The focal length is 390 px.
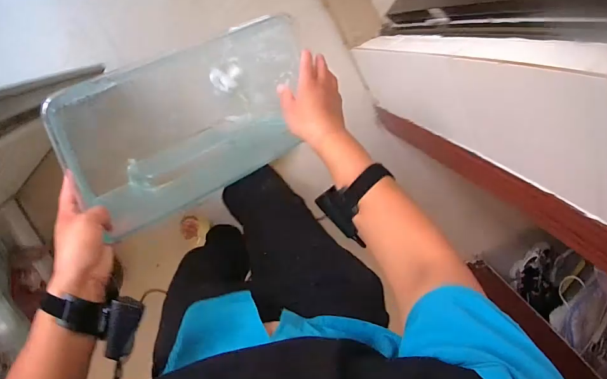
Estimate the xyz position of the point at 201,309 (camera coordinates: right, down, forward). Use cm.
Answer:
(-13.9, 17.4, 52.6)

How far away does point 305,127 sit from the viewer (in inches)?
19.29

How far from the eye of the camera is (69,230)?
0.366m

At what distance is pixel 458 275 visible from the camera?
36.7 cm

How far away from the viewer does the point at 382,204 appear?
1.396 ft

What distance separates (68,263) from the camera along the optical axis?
0.351 meters

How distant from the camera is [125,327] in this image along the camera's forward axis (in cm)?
36.5

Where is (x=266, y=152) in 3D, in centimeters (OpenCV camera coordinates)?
(-5.1, -5.2, 53.8)

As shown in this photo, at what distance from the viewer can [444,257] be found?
14.70 inches

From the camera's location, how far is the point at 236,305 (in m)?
0.510

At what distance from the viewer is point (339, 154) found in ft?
1.529
